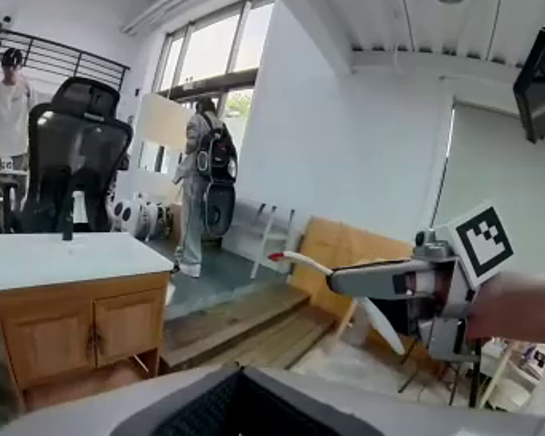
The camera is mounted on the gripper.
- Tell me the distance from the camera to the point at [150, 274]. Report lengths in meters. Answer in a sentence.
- The point at [150, 274] sits about 0.74 metres away.
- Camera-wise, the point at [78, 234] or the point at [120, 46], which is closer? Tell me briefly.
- the point at [78, 234]
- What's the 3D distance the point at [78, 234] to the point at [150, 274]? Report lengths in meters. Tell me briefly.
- ~0.43 metres
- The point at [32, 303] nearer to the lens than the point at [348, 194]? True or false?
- true
